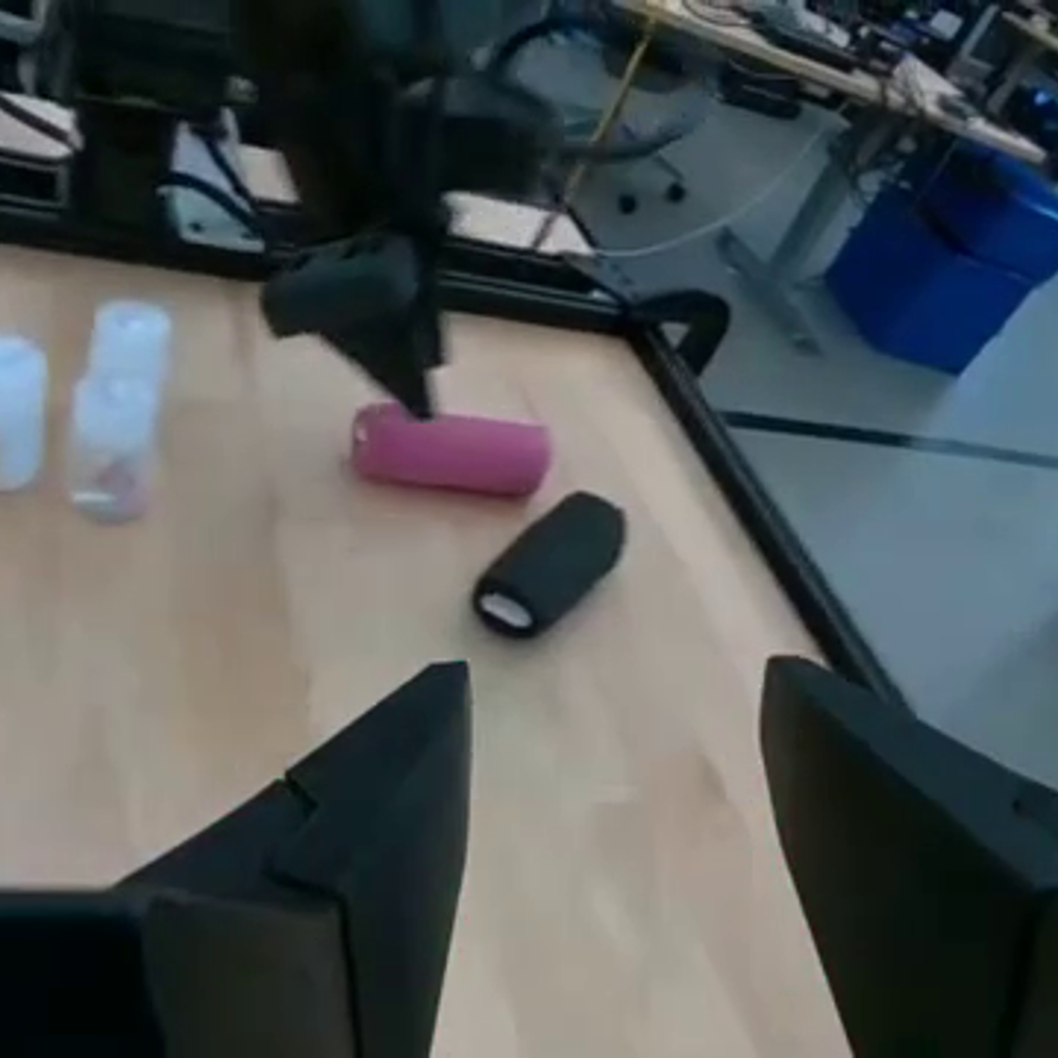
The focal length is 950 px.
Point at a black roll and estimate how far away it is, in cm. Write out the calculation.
Location: (559, 556)
Edges: (520, 534), (580, 595)
Apparent span = √((580 - 520)² + (595 - 534)²) = 86 px
Actual span ≈ 4.3 cm
Depth = focal length · actual span / apparent span = 950 · 4.3 / 86 = 47.5 cm
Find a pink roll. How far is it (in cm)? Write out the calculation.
Location: (462, 454)
Edges: (355, 438), (547, 462)
Apparent span = √((547 - 355)² + (462 - 438)²) = 193 px
Actual span ≈ 10.7 cm
Depth = focal length · actual span / apparent span = 950 · 10.7 / 193 = 52.7 cm
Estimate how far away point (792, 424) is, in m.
2.705
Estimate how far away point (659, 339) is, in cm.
71.3
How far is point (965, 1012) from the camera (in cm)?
6.6
